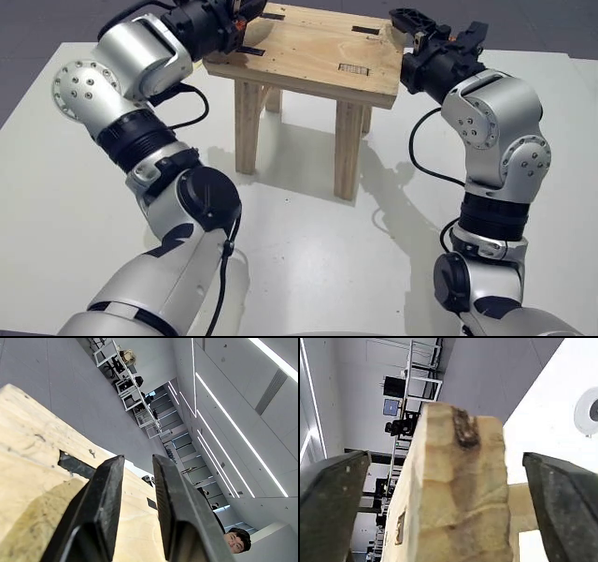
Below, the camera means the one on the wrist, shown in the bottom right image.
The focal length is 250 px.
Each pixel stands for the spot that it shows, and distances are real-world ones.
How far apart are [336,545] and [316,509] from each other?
0.049 ft

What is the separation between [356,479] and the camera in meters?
0.09

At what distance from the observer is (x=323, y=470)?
0.07m

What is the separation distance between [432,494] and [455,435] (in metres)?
0.02

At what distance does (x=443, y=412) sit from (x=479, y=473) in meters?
0.02

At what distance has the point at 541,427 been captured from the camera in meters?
0.40

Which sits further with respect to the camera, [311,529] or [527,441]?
[527,441]

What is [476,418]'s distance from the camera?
0.08 meters

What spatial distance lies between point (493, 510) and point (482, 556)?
0.036 ft

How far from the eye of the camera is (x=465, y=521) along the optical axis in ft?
0.21

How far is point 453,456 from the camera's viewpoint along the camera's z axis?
0.233ft

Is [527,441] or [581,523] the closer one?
[581,523]

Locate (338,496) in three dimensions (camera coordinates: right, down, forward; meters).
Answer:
(-0.032, 0.013, 0.073)

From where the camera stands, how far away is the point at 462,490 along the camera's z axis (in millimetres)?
67

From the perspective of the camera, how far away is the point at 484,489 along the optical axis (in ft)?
0.22

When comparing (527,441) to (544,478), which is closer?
(544,478)

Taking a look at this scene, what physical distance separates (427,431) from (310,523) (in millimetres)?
37

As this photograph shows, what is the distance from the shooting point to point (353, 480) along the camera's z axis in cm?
8.3

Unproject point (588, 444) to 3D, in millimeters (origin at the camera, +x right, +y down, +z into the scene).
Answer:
(166, -7, 302)

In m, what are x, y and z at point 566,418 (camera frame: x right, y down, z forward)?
(0.161, -0.043, 0.345)
